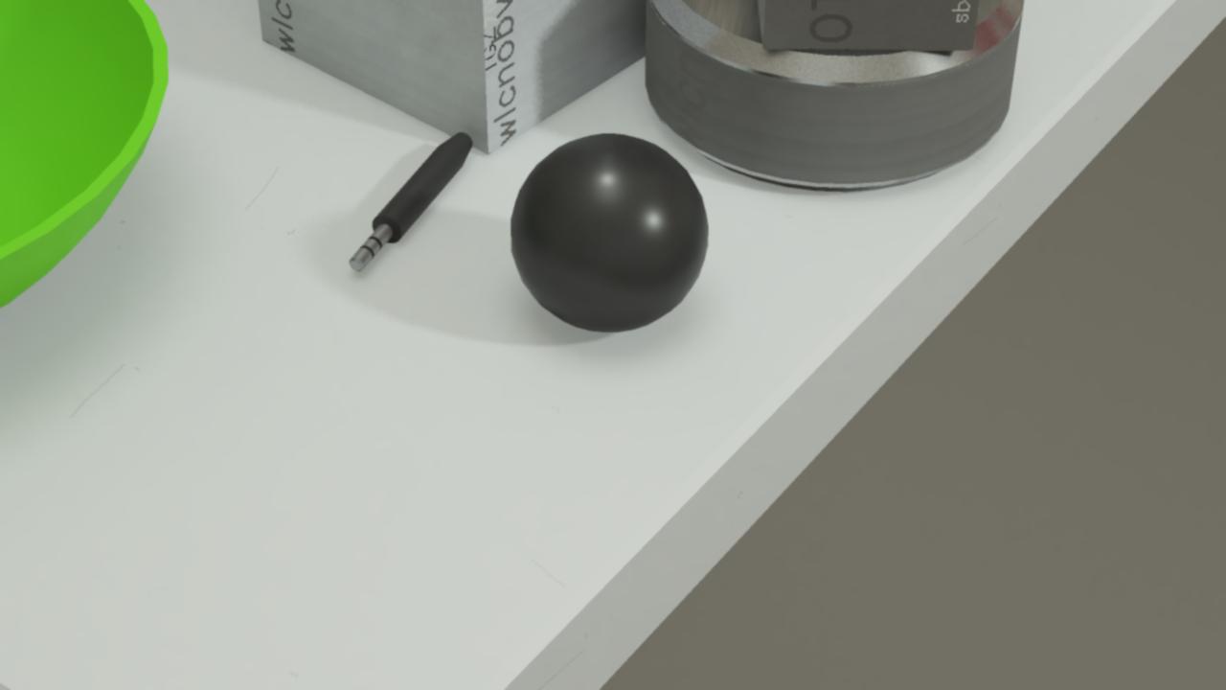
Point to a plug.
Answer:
(414, 197)

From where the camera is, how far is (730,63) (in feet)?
1.546

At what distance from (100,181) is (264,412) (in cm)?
5.4

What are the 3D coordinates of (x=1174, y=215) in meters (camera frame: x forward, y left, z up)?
(1.995, -0.509, 0.118)

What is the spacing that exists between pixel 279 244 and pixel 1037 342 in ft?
4.747

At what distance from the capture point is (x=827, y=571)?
1.642m

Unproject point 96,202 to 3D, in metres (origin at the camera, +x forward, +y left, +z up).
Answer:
(0.417, 0.098, 0.027)

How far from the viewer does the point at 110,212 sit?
0.480m

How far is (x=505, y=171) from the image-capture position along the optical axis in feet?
1.617

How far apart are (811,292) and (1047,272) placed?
4.948 feet

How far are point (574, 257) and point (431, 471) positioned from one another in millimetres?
49

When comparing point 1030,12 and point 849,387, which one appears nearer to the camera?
point 849,387

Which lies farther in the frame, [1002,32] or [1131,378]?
[1131,378]

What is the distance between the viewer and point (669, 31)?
48.3 cm

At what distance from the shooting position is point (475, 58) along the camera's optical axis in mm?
482

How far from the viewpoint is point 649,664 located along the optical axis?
1569 mm

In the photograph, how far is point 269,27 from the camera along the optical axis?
529 mm

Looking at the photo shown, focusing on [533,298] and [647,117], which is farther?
[647,117]
